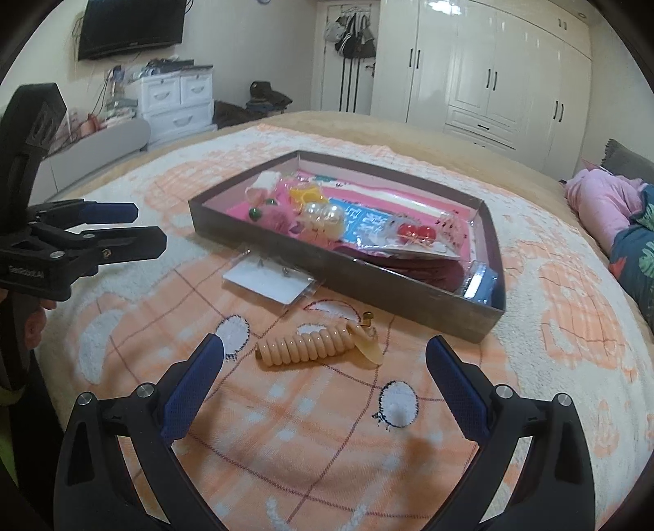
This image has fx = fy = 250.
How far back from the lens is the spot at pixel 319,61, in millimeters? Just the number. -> 2477
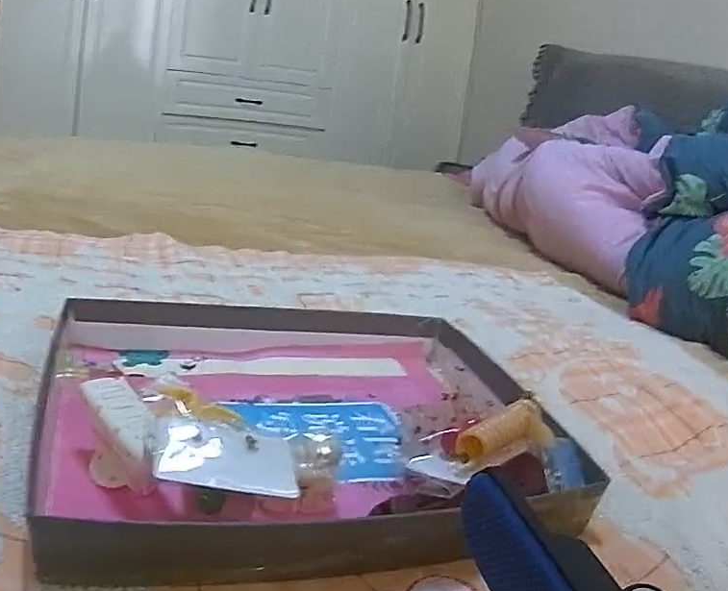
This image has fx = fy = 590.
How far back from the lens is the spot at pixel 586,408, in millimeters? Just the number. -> 468
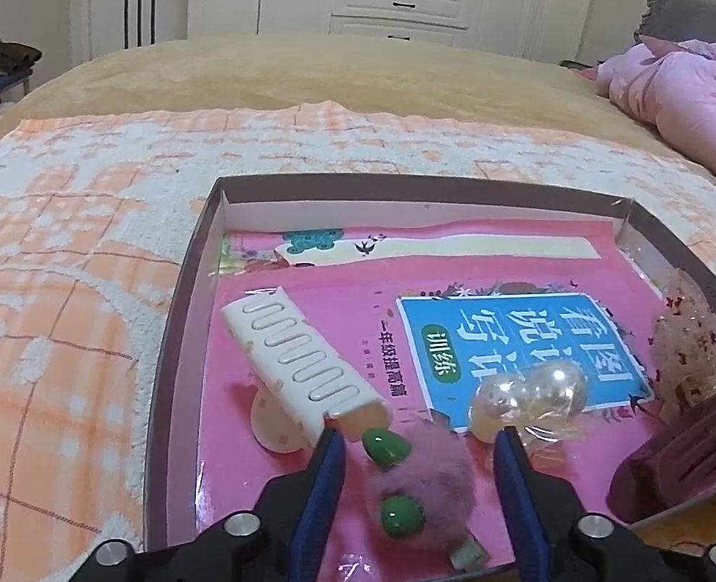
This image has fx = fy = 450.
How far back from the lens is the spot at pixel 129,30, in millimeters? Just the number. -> 2360
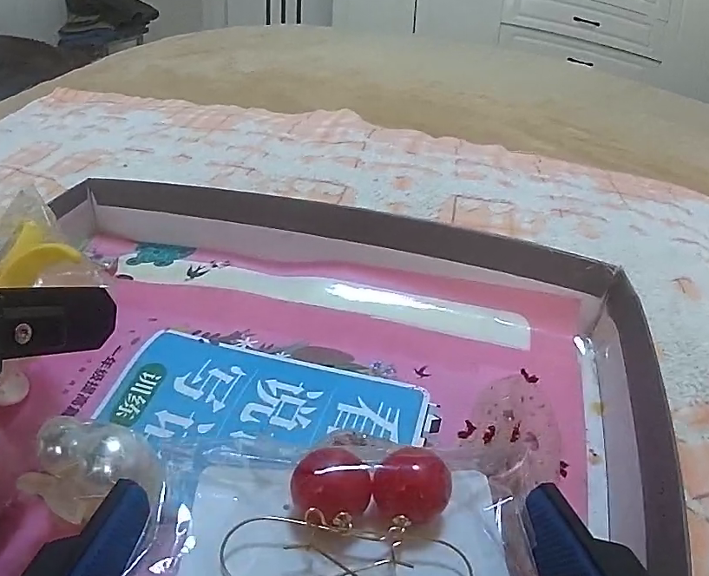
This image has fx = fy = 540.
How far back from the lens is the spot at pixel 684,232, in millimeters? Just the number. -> 375
